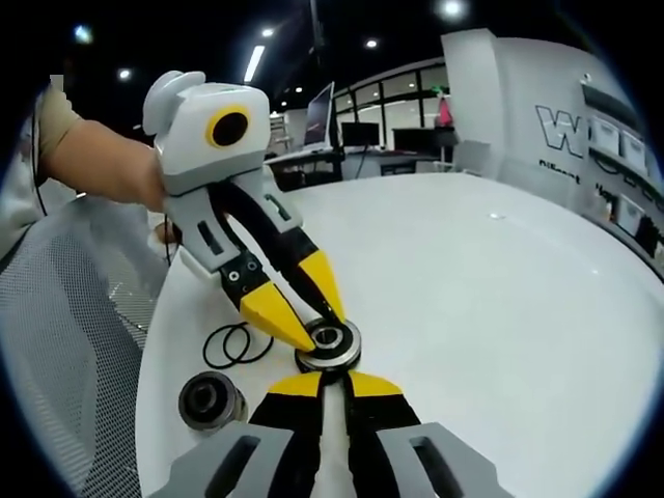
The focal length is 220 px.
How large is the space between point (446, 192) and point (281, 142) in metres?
3.83

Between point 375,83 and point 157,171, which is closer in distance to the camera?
point 157,171

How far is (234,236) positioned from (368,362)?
0.385ft

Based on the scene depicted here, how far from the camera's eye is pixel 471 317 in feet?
0.50

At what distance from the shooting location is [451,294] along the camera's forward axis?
180mm

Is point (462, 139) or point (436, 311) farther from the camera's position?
point (462, 139)

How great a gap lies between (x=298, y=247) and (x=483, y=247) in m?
0.25

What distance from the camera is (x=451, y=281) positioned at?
0.20 meters

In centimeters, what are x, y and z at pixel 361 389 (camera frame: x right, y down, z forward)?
(1.2, 5.7, 8.6)

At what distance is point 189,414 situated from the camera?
80mm

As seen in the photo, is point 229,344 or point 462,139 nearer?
point 229,344

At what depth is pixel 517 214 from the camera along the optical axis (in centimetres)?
35.9

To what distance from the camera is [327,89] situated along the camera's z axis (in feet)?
1.87

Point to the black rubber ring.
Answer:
[267,350]

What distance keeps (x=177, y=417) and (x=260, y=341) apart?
91mm

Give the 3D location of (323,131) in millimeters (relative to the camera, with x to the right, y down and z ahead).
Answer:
(-38, -423, 616)

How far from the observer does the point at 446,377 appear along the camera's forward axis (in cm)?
11.4

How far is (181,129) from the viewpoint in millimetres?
78
